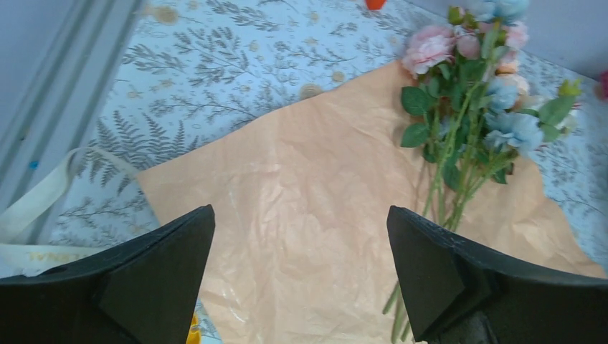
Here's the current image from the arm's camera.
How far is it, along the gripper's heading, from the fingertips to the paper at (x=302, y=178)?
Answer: About 163 millimetres.
